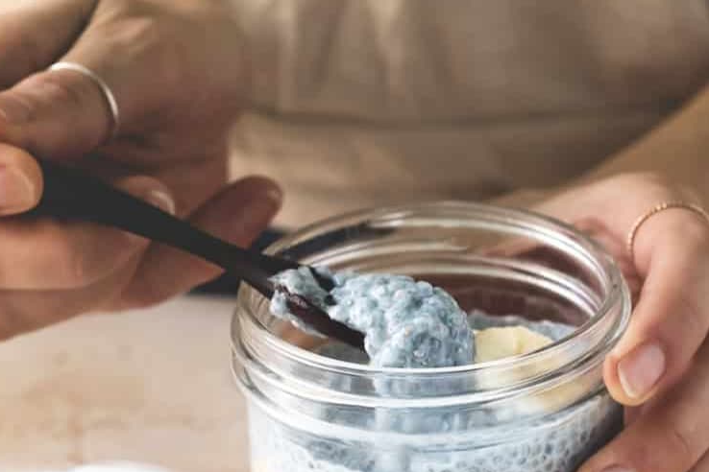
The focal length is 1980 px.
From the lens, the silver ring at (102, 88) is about 49.0 centimetres away.
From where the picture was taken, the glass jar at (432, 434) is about 41.3 centimetres away.
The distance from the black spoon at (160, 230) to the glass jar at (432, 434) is 8.7 centimetres.
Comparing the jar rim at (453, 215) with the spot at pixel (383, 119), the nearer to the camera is the jar rim at (453, 215).
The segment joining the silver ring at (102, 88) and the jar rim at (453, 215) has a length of 9.3 centimetres.
